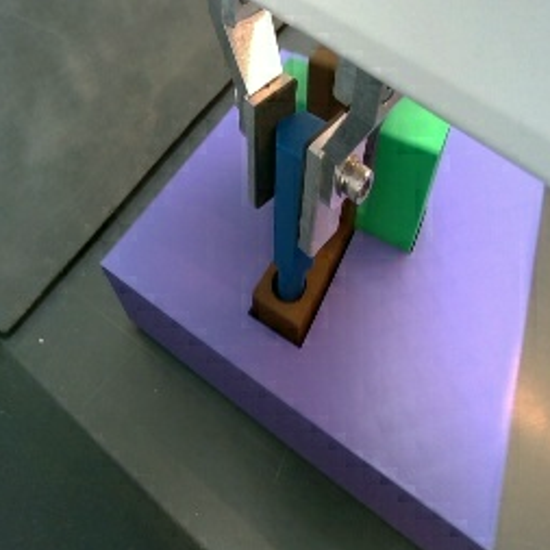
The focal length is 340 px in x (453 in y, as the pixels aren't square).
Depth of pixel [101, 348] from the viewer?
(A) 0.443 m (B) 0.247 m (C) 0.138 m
(B) 0.247 m

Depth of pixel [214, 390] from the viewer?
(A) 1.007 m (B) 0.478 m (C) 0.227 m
(C) 0.227 m

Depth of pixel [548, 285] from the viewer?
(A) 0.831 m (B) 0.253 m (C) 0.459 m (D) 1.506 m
(B) 0.253 m

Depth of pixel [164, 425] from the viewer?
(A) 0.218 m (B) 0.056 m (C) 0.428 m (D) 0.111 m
(A) 0.218 m

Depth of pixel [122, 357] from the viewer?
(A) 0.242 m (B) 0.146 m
(A) 0.242 m

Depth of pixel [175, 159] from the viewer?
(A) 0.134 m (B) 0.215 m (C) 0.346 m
(C) 0.346 m

